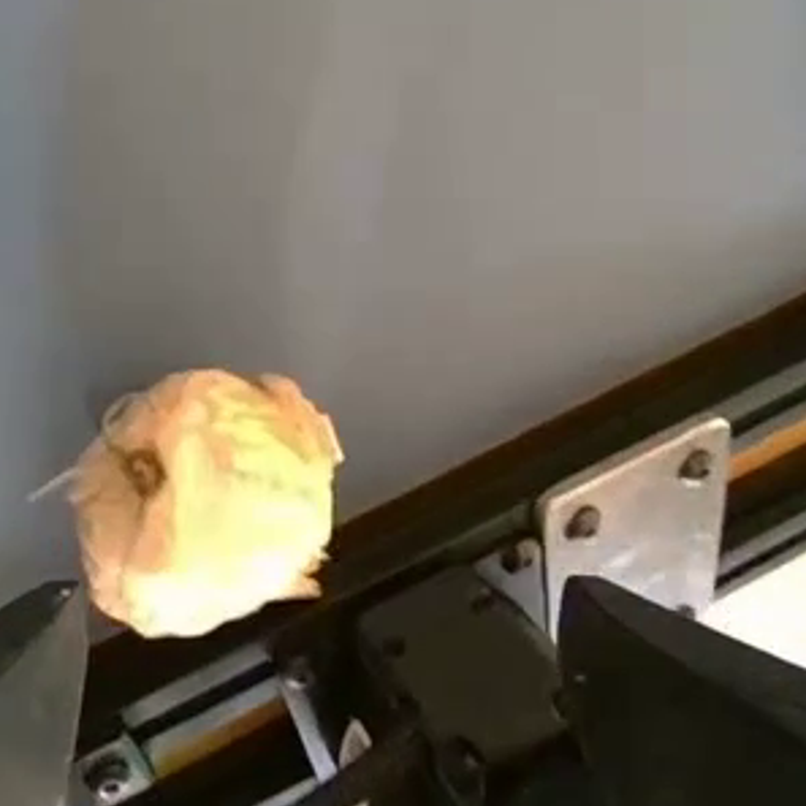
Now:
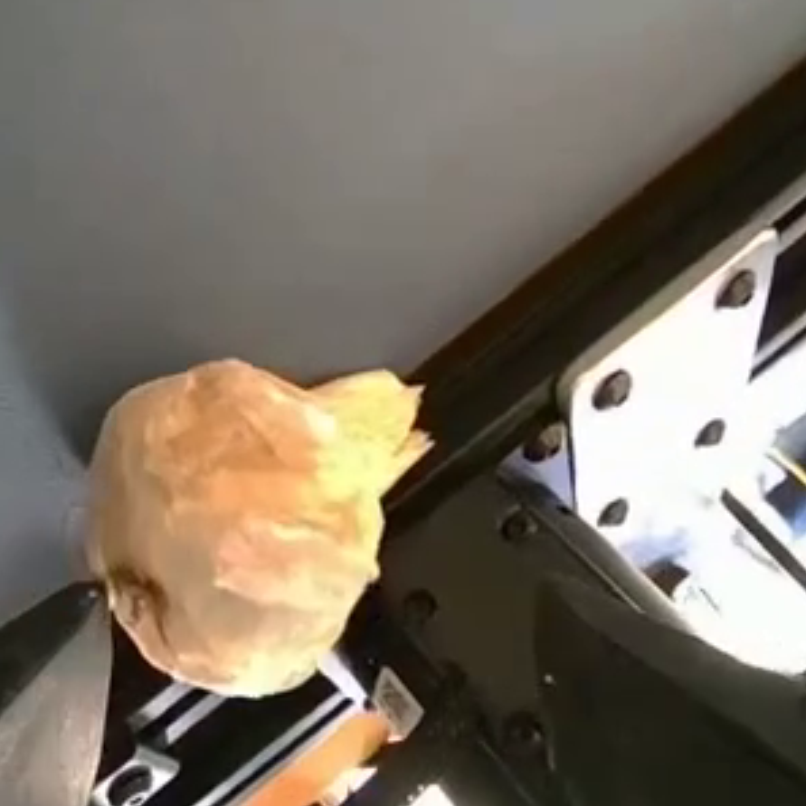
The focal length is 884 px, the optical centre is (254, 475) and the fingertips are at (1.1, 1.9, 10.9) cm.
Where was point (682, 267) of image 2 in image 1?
[645, 435]
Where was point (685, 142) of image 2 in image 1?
[640, 367]
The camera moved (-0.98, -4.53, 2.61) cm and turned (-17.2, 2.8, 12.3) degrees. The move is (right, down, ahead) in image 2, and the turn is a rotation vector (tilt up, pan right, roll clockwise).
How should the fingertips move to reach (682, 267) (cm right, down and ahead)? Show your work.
Same point in image 1: (645, 435)
Lens distortion: small
Without the rotation = (645, 435) rotated by (17.2, -2.8, -12.3) degrees = (574, 77)
Disparity in y = 77 − 267 = -190 px
Pixels from centre = 77 − 475 = -398 px
Depth = (focal length × move down − pixels from centre × move ahead) / disparity = (884 × (-4.53) − (-398) × 2.61) / (-190) = (-4004.52 − (-1038.78)) / (-190) = -2965.74 / (-190) = 15.6 cm
Right of the camera = (x − centre x) × depth / focal length = (682 − 254) × 15.6 / 884 = 7.6 cm
Down from the camera = (y − centre y) × depth / focal length = (267 − 475) × 15.6 / 884 = -3.7 cm
From the fingertips = (right, down, depth) − fingertips = (7.6, -3.7, 15.6) − (1.1, 1.9, 10.9) = (6.5, -5.6, 4.7) cm
Between the fingers? no
